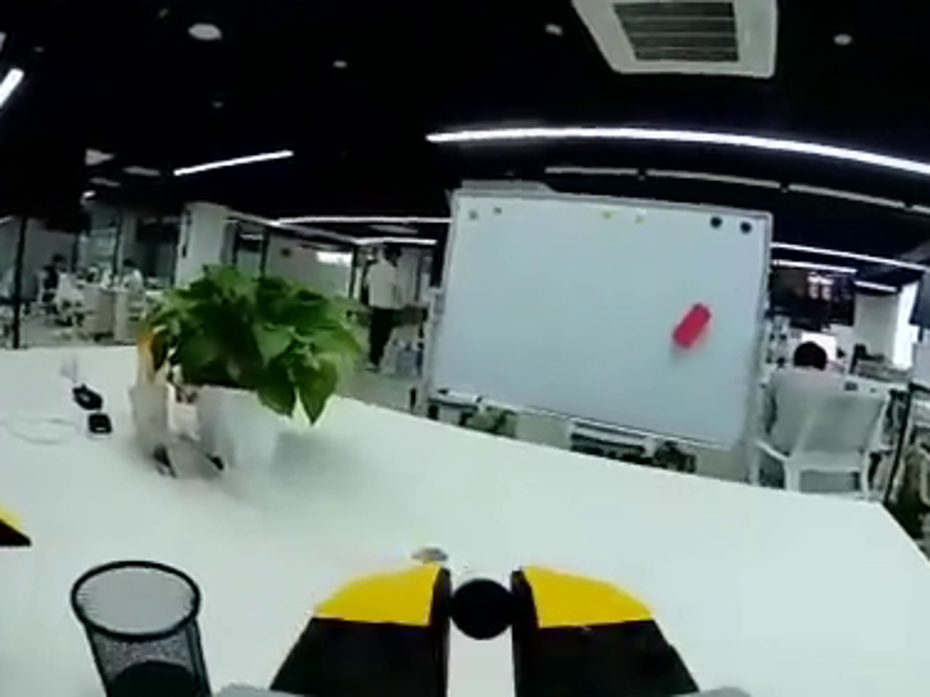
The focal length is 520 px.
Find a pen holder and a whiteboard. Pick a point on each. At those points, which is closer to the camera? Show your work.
Pen holder: pixel (134, 609), depth ≈ 27.6 cm
Whiteboard: pixel (567, 292), depth ≈ 142.8 cm
Depths: 27.6 < 142.8
Answer: pen holder
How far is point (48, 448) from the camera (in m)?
0.66
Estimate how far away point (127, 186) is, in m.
4.87
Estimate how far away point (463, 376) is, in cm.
155.4
